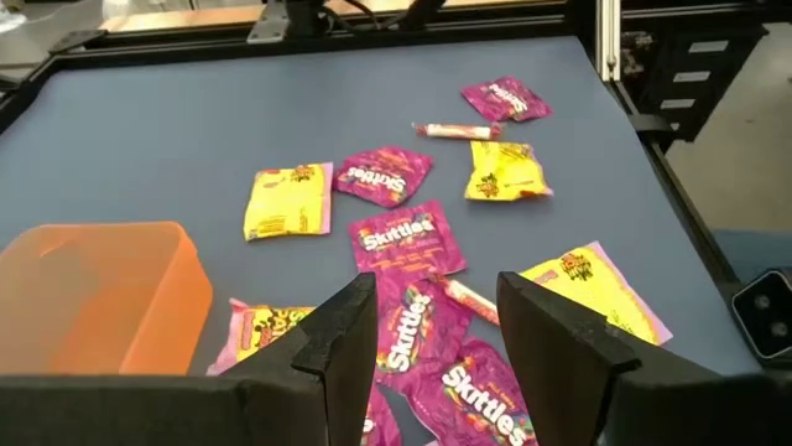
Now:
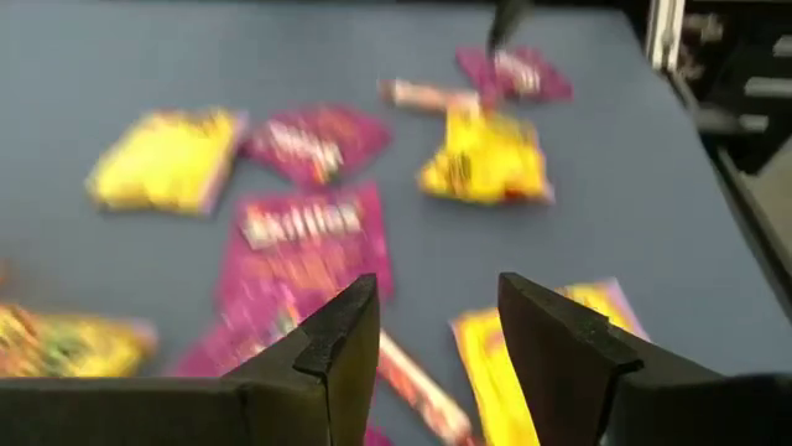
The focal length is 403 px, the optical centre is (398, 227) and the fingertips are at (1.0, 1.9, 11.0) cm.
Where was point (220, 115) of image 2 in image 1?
[313, 166]
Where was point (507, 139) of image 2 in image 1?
[516, 159]
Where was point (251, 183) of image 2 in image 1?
[349, 209]
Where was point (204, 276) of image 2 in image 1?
[344, 272]
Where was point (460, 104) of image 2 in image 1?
[477, 134]
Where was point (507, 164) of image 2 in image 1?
[520, 177]
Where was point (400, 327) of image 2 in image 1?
[478, 286]
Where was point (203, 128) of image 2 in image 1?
[305, 176]
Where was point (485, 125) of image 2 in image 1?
[499, 151]
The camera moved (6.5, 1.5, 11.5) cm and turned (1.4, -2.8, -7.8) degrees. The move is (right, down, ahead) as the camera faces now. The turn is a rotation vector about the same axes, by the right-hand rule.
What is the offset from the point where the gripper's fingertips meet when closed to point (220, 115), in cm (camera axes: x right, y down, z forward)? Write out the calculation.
Same point in image 1: (313, 166)
Lens distortion: small
Corrected for the turn = (313, 166) rotated by (-1.4, 2.8, 7.8) degrees = (342, 167)
Parallax in x = 342 - 220 = 122 px
Pixels from centre = 342 - 398 = -56 px
Depth = (focal length * move right - pixels from centre * move ahead) / parallax = (403 * 6.5 - (-56) * 11.5) / 122 = (2619.5 - (-644)) / 122 = 3263.5 / 122 = 26.8 cm
Right of the camera = (x - centre x) * depth / focal length = (220 - 398) * 26.8 / 403 = -11.8 cm
Down from the camera = (y - centre y) * depth / focal length = (115 - 227) * 26.8 / 403 = -7.4 cm
From the fingertips = (right, down, depth) - fingertips = (-11.8, -7.4, 26.8) - (1.0, 1.9, 11.0) = (-12.8, -9.3, 15.8) cm
Between the fingers? no
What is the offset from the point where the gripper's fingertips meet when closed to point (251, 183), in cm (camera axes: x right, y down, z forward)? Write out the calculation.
Same point in image 1: (349, 209)
Lens distortion: small
Corrected for the turn = (349, 209) rotated by (-1.4, 2.8, 7.8) degrees = (371, 214)
Parallax in x = 371 - 251 = 120 px
Pixels from centre = 371 - 398 = -27 px
Depth = (focal length * move right - pixels from centre * move ahead) / parallax = (403 * 6.5 - (-27) * 11.5) / 120 = (2619.5 - (-310.5)) / 120 = 2930 / 120 = 24.4 cm
Right of the camera = (x - centre x) * depth / focal length = (251 - 398) * 24.4 / 403 = -8.9 cm
Down from the camera = (y - centre y) * depth / focal length = (183 - 227) * 24.4 / 403 = -2.7 cm
From the fingertips = (right, down, depth) - fingertips = (-8.9, -2.7, 24.4) - (1.0, 1.9, 11.0) = (-9.9, -4.6, 13.4) cm
Between the fingers? no
